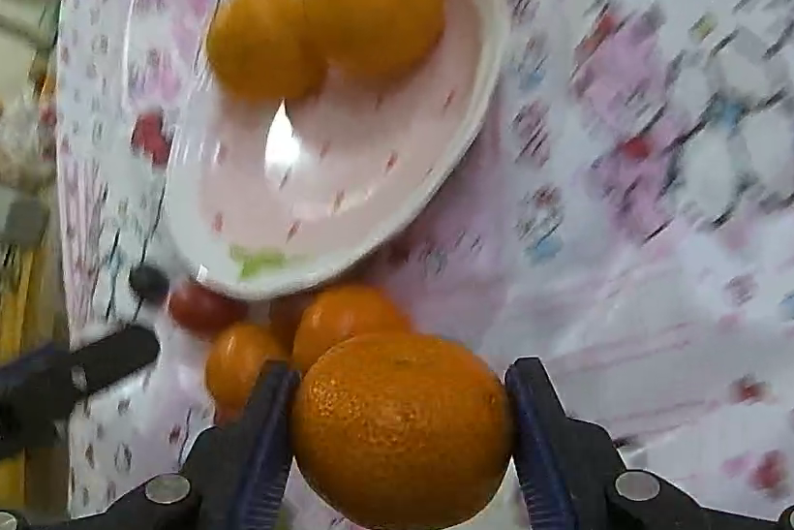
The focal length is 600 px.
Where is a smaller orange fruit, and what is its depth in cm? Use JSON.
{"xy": [342, 312], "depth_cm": 20.8}
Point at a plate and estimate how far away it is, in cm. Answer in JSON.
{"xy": [283, 198], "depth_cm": 28.9}
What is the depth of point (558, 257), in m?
0.19
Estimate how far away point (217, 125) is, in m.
0.32
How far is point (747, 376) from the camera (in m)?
0.14
